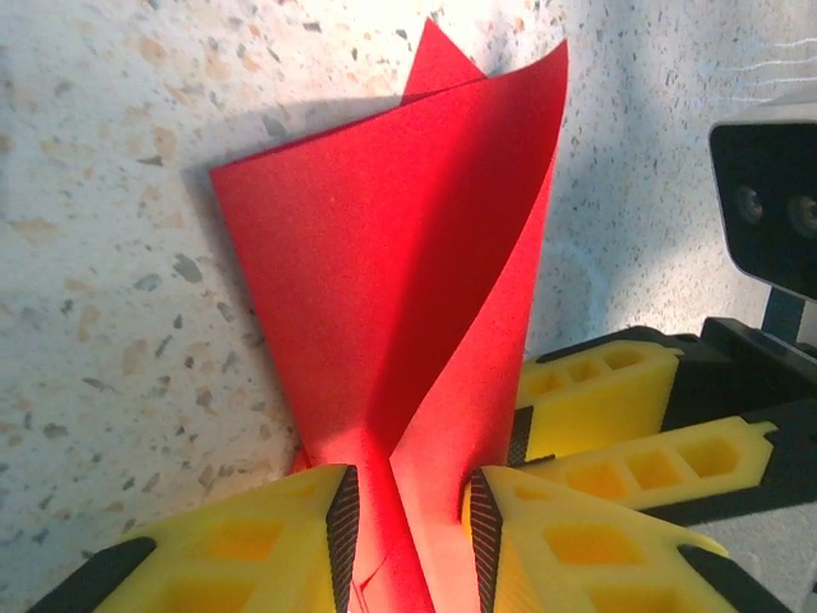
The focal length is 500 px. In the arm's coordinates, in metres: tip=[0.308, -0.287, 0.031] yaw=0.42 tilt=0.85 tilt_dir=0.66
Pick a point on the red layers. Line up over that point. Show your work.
Red layers: pixel (384, 254)
Going straight down, the gripper lands at: (364, 458)
Gap right in the image: about 0.007 m
Gap up in the image: about 0.041 m
Image right, in the arm's axes = (cos(yaw), sin(yaw)) = (cos(0.42), sin(0.42)) = (0.913, 0.408)
Image up, in the arm's axes = (-sin(yaw), cos(yaw)) = (-0.408, 0.913)
Move = gap right * image right + gap up * image up = 0.007 * (0.913, 0.408) + 0.041 * (-0.408, 0.913) = (-0.010, 0.040) m
New position = tip + move = (0.308, -0.287) + (-0.010, 0.040) = (0.298, -0.247) m
Length of the move = sqrt((-0.010)^2 + 0.040^2) = 0.041 m
Lined up before moving (within 0.02 m)? 0.041 >= 0.02, so no
